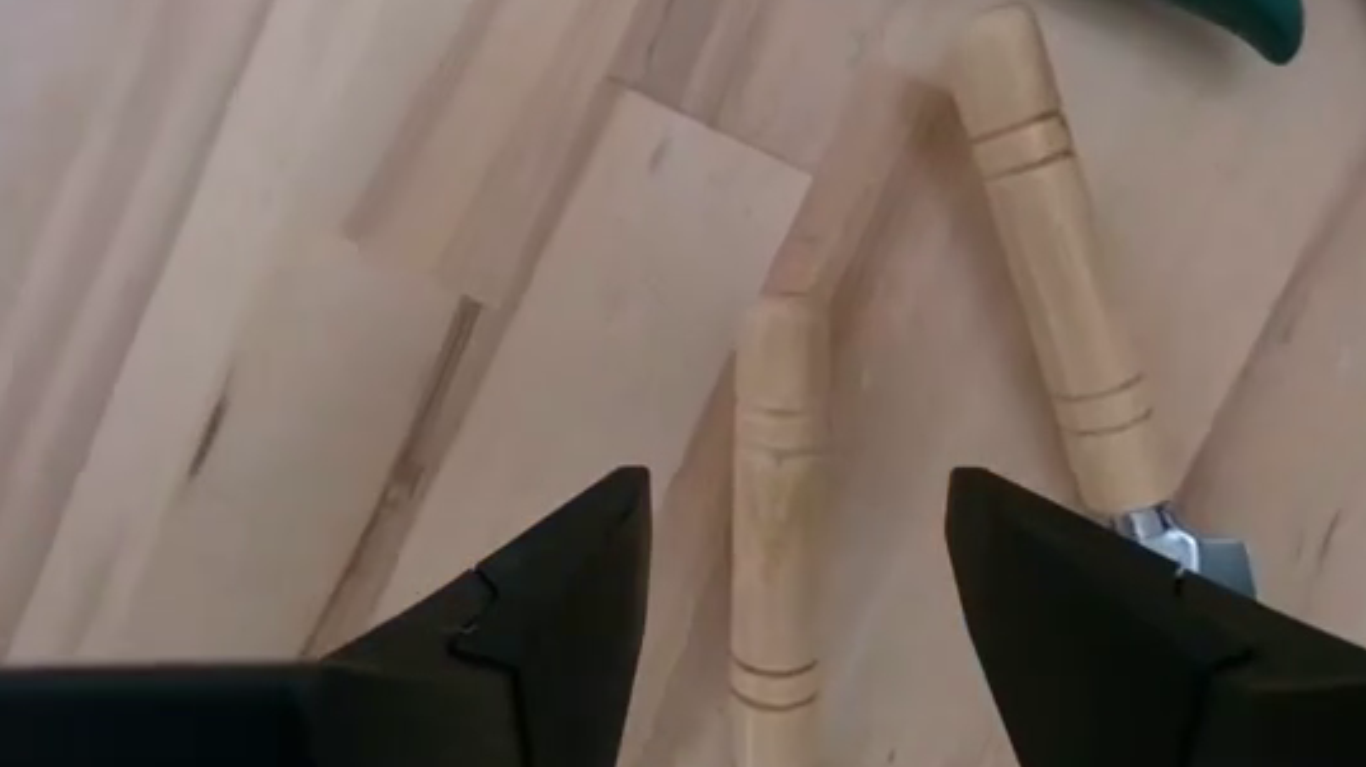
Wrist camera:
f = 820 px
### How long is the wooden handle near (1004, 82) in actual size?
Roughly 0.091m

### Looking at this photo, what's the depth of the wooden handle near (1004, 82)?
Roughly 0.139m

